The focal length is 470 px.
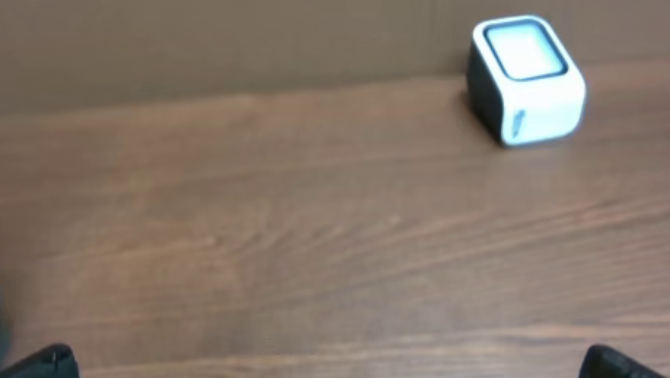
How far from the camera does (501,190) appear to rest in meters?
0.459

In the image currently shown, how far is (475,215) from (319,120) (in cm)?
22.0

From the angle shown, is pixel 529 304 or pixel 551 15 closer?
pixel 529 304

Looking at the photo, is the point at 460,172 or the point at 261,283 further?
the point at 460,172

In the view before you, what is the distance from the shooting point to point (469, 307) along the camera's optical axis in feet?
1.187

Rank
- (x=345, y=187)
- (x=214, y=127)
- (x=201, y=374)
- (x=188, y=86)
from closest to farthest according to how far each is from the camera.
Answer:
(x=201, y=374) < (x=345, y=187) < (x=214, y=127) < (x=188, y=86)

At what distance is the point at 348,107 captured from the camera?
0.581 m

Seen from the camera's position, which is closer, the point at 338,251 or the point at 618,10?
the point at 338,251

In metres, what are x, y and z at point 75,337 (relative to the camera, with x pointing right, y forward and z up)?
(-0.201, 0.353, -0.115)

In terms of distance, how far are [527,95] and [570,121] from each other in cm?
6.4

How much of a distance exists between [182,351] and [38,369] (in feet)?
0.929

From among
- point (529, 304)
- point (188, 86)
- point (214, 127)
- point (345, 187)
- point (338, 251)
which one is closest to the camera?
point (529, 304)

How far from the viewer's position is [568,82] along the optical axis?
0.482 meters

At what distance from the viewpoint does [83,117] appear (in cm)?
59.2

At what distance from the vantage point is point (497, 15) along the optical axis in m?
0.584

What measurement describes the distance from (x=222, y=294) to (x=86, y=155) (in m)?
0.275

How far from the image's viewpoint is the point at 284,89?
2.037 ft

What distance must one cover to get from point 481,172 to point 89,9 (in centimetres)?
47.1

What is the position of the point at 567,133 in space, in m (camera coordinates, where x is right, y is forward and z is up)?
(0.246, 0.511, 0.059)

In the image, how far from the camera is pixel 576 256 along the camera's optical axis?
395 mm

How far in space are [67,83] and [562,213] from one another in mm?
591

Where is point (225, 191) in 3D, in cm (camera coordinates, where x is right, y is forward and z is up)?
(-11.1, 47.4, -0.3)

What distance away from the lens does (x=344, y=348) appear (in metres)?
0.339
